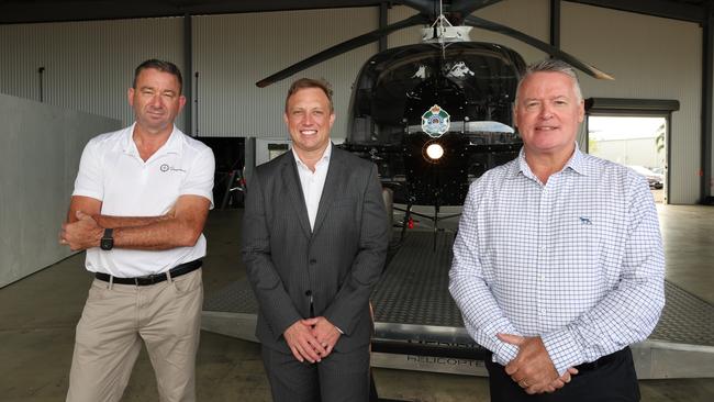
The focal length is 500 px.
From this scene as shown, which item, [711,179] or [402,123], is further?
[711,179]

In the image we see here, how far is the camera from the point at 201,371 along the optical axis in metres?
2.86

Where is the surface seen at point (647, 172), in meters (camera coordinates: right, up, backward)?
(12.08, 1.16, -20.72)

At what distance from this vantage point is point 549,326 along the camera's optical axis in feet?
4.36

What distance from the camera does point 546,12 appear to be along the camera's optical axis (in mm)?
13898

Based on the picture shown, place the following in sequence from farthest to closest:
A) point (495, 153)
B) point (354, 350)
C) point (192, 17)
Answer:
1. point (192, 17)
2. point (495, 153)
3. point (354, 350)

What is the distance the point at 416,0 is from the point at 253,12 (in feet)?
33.1

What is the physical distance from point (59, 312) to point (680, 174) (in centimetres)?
1603

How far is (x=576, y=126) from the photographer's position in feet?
4.50

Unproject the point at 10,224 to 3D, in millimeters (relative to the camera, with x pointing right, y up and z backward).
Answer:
(-3303, -225, -4750)

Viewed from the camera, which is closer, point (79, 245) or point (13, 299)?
point (79, 245)

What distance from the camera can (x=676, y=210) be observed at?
12797 millimetres

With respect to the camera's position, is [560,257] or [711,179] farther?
[711,179]

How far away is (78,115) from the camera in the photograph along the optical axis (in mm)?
6281

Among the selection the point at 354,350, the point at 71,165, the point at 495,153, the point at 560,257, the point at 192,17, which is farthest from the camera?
the point at 192,17

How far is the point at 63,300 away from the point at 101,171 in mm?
3126

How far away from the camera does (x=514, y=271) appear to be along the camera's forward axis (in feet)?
4.51

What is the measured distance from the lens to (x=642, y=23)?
567 inches

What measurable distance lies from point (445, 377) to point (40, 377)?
225 cm

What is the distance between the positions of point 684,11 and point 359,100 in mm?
14527

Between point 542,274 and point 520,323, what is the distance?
156 mm

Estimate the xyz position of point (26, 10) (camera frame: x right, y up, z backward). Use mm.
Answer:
(-8921, 5151, -13469)

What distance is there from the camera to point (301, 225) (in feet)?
5.13
